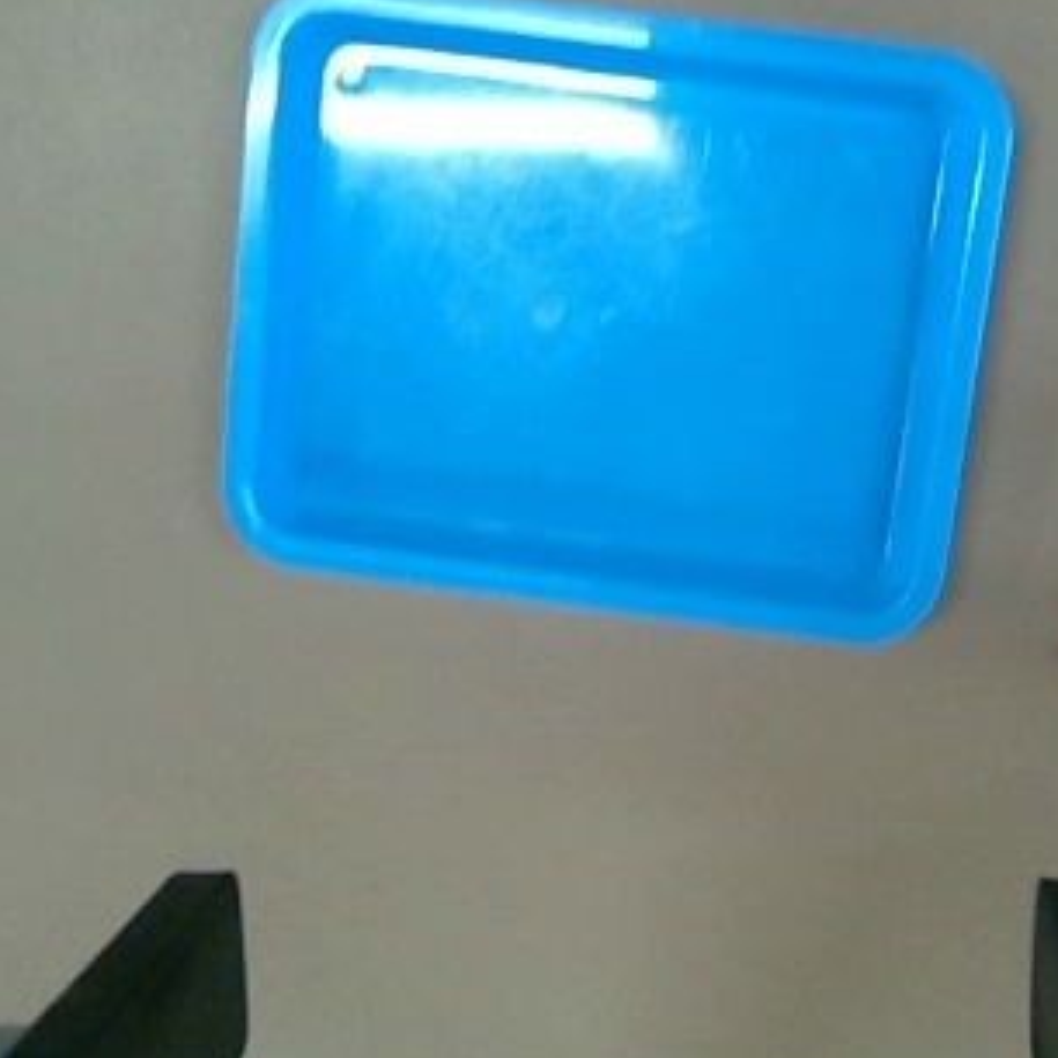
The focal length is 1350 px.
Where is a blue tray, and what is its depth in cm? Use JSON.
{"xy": [605, 317], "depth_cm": 62.2}
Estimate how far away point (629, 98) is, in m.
0.61
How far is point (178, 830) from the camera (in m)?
0.67
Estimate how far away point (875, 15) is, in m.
0.60
